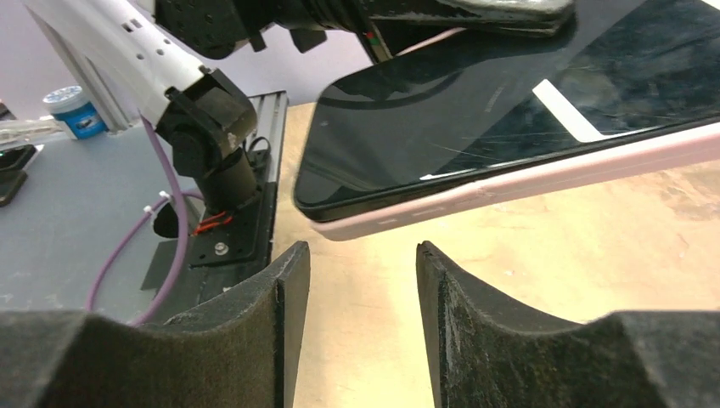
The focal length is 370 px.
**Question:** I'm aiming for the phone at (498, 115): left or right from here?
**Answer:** Right.

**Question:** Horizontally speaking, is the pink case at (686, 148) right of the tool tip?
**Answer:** Yes.

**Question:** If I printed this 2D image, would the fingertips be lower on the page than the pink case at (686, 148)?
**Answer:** Yes.

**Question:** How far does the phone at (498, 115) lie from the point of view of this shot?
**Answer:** 10.8 cm.

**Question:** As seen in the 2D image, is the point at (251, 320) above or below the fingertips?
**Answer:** Below.

